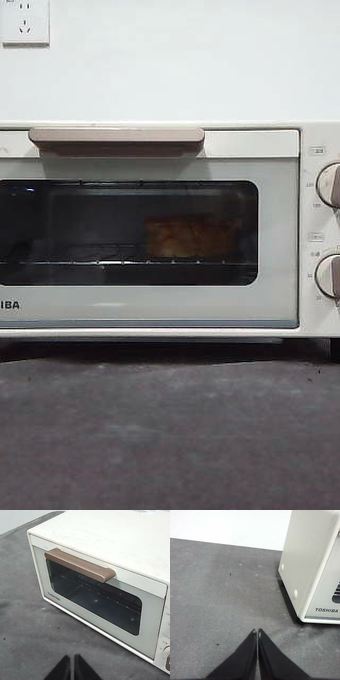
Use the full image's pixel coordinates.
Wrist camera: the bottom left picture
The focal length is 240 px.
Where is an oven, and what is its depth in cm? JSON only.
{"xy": [130, 580], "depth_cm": 35.0}
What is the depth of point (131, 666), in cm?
44.9
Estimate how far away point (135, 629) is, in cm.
40.9
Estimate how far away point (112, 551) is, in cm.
37.6
